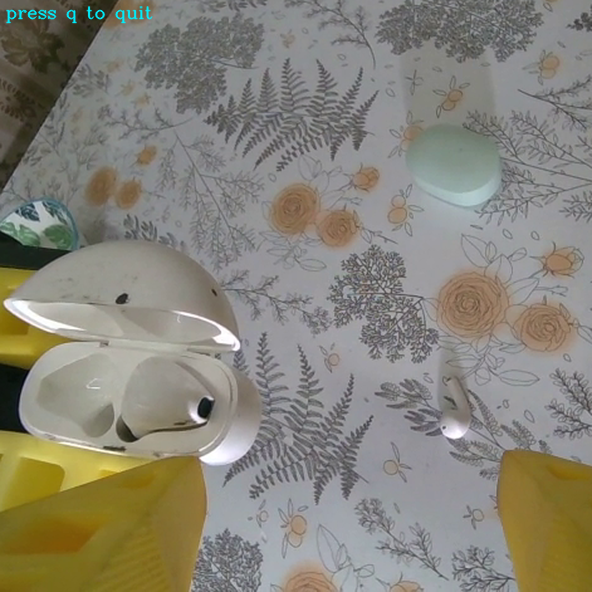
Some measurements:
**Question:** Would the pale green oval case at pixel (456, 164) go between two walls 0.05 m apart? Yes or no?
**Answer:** No

